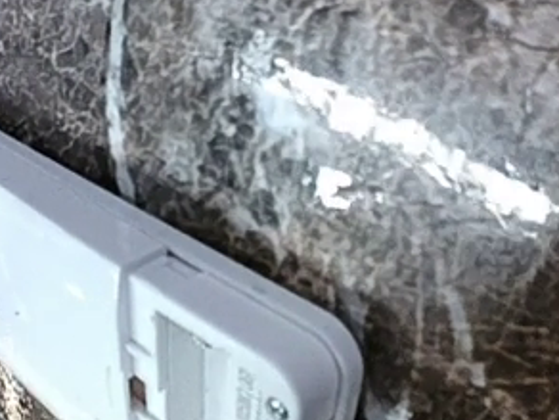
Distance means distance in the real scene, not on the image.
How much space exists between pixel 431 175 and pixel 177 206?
48 millimetres

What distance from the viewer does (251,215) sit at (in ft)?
0.32

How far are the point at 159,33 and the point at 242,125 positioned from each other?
0.02 meters

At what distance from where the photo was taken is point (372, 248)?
0.279 feet

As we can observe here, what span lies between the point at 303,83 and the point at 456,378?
0.04 metres

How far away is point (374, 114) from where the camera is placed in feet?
0.26

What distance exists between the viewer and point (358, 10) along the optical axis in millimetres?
75

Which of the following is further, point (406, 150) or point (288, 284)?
point (288, 284)

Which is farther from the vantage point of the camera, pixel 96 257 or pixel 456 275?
pixel 96 257

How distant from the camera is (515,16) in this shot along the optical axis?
2.46 inches

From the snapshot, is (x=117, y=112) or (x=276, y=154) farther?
(x=117, y=112)

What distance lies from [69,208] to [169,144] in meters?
0.02

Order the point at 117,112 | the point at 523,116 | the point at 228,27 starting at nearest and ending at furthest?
the point at 523,116
the point at 228,27
the point at 117,112

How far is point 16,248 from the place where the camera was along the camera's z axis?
11.8 cm

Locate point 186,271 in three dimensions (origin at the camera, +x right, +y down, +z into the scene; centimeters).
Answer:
(-1.4, 0.9, 9.8)

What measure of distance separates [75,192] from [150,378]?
36 millimetres

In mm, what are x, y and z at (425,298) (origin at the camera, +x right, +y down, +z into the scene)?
(19, 11, 82)

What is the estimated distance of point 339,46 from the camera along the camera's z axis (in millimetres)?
78

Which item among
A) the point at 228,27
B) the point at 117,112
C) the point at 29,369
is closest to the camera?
the point at 228,27

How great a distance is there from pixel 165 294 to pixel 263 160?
0.02 metres

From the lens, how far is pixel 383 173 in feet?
0.26

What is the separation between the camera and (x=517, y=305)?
0.07 m

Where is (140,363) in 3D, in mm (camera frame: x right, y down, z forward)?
(-23, 25, 105)
